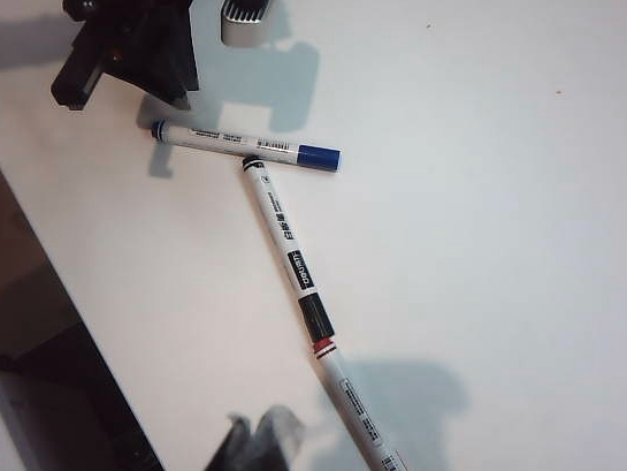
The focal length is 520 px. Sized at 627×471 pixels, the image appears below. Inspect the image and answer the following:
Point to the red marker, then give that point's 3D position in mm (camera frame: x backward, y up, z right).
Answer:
[362, 418], at (-342, -117, 32)

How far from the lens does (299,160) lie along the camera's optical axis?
39.4 centimetres

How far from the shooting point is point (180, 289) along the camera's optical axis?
14.74 inches

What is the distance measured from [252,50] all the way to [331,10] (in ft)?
0.252

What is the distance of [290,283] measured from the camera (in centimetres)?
37.8

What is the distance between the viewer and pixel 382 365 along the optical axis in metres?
0.365

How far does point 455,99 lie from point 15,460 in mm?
409

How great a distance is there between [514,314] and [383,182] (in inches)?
5.24

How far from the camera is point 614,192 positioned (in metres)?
0.402

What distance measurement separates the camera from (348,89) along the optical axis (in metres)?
0.421

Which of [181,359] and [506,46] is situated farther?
[506,46]

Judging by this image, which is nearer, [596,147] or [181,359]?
[181,359]

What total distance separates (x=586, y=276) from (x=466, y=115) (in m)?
0.149

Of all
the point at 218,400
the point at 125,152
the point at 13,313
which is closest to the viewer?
the point at 218,400

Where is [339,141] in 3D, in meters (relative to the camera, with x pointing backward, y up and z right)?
(-0.408, 0.074, 0.021)

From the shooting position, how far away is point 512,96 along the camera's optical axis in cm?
42.2

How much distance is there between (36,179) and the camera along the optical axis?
39.4 cm

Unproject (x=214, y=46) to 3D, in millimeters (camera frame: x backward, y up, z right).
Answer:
(-429, 157, -82)
